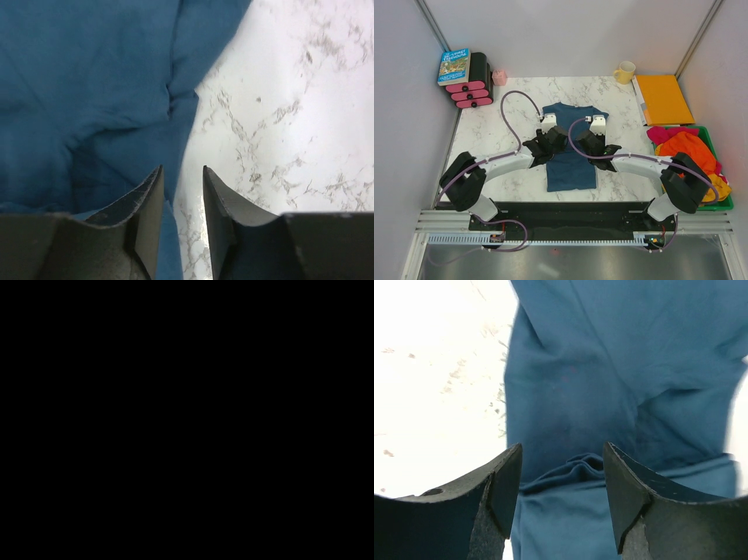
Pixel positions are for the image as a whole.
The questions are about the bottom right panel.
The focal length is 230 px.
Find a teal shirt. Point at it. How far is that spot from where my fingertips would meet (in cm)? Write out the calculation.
Where the fingertips would meet: at (561, 449), depth ≈ 14.9 cm
Teal shirt: at (573, 466), depth ≈ 20.5 cm
Forward = object depth − fingertip depth = 20.5 − 14.9 = 5.6 cm
Right of the fingertips ≈ 0.9 cm
Down from the fingertips ≈ 2.3 cm
Straight-line distance = √(forward² + right² + down²) = √(5.6² + 0.9² + 2.3²) = 6.1 cm
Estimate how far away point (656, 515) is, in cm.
6.4
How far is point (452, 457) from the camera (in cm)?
21.1
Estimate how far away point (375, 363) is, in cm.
20.4
